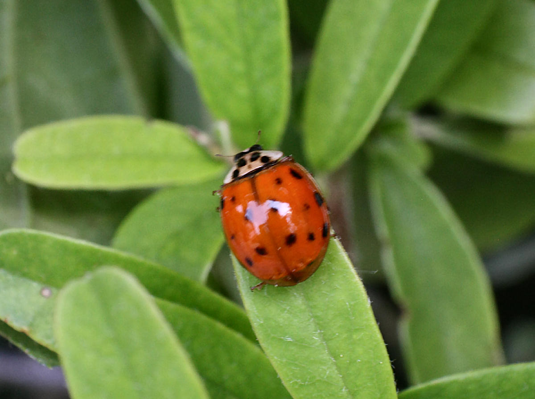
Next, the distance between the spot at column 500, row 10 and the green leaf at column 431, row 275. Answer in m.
0.014 meters.
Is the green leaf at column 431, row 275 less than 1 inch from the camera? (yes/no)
No.
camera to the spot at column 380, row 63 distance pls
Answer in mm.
36 millimeters.
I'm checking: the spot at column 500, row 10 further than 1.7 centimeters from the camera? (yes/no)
Yes.
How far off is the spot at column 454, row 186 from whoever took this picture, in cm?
5.3 centimeters.
